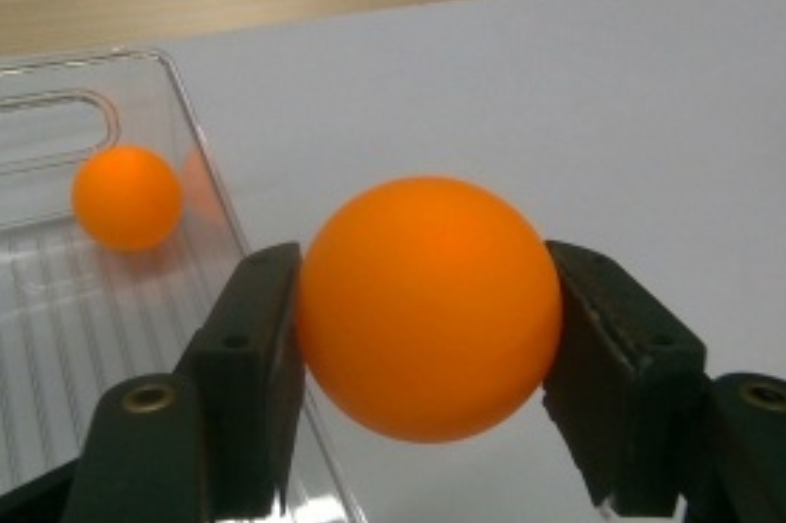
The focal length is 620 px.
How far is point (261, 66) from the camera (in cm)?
33.1
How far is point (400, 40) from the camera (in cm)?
36.4
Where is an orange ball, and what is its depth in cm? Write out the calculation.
Position in the image: (125, 190)
Endpoints: (89, 159), (165, 235)
Apparent span = √((165 − 89)² + (235 − 159)²) = 107 px
Real span ≈ 3.9 cm
Depth = focal length × real span / apparent span = 620 × 3.9 / 107 = 22.6 cm
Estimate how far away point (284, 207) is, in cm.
27.7
